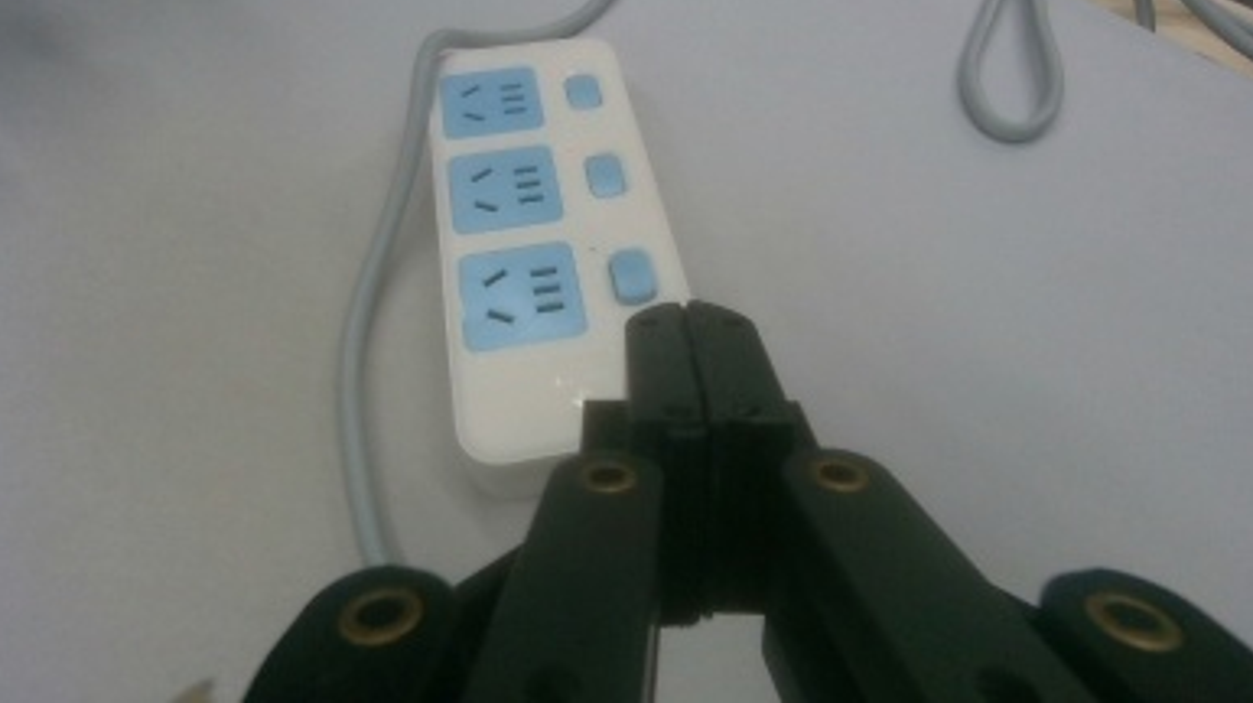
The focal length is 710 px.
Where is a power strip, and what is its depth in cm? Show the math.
Location: (558, 239)
Edge pixels: (445, 276), (675, 256)
Size in pixels = sqrt((675 - 445)**2 + (276 - 256)**2) = 231 px
Actual size ~ 6.8 cm
Distance = focal length * actual size / size in pixels = 710 * 6.8 / 231 = 20.9 cm
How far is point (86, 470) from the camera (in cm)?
20.0
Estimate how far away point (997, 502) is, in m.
0.201
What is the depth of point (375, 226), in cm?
23.8
